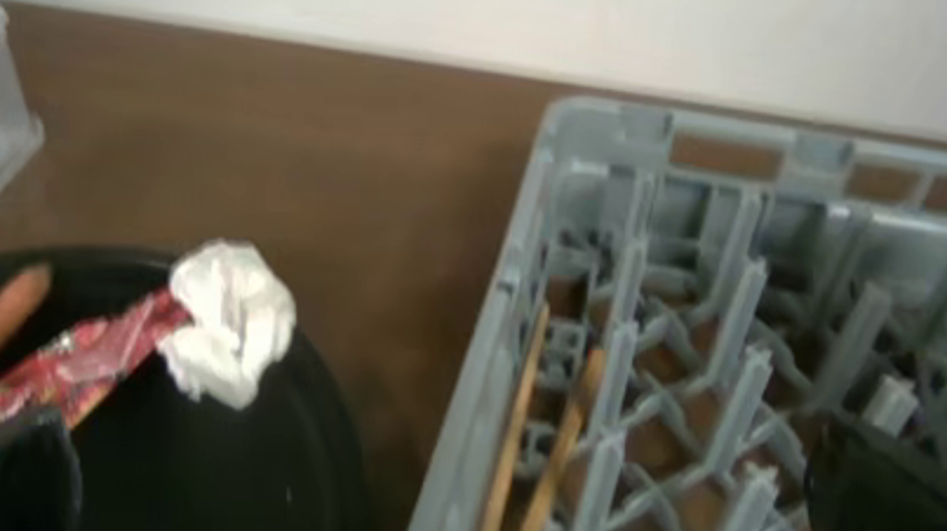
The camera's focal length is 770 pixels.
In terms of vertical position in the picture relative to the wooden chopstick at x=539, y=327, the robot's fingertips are further down.
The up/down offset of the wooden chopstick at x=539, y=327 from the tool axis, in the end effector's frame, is 17.6 cm down.
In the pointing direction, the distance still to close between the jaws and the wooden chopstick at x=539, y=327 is 26.6 cm.
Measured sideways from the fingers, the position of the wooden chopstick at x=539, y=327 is 5.7 cm right.
